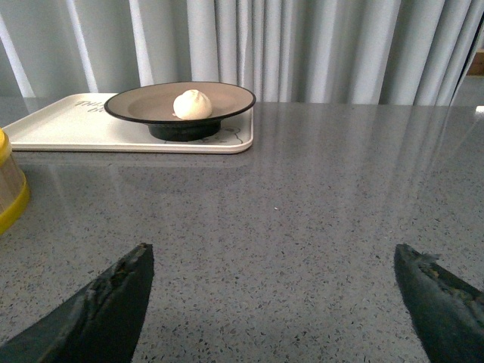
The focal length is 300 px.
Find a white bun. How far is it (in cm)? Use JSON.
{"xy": [192, 105], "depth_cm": 44.4}
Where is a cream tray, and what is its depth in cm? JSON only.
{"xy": [69, 128], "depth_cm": 50.0}
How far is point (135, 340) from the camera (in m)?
0.09
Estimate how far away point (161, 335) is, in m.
0.18
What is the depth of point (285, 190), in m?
0.34
